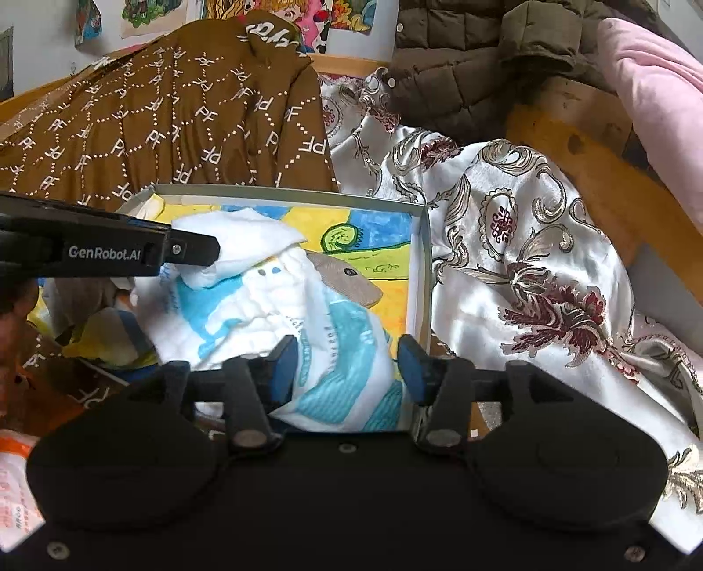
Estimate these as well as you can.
[request] Estimate the distance from the camera to pixel (284, 128). Report lengths in m.
[reply] Its depth is about 0.379 metres.
[request] Estimate the distance from the camera to pixel (211, 95). Report lengths in m.
[reply] Its depth is about 0.371 metres.
[request] Estimate the distance from the camera to pixel (186, 90). Report lengths in m.
[reply] Its depth is about 0.375 metres.
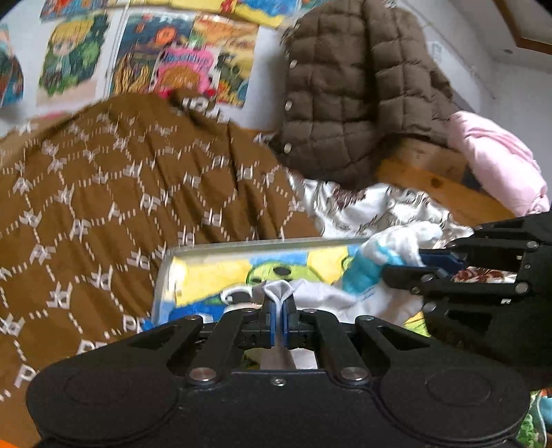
[request] Estimate the distance from the camera to pixel (326, 191). Report lengths in m.
[reply] Its depth is about 0.637 metres.
[request] Estimate the distance from the camera to pixel (257, 406). Report lengths in m.
[reply] Its depth is about 0.050 metres.
[request] Estimate the distance from the camera to pixel (380, 34). Report lengths in m.
[reply] Its depth is about 0.483 metres.
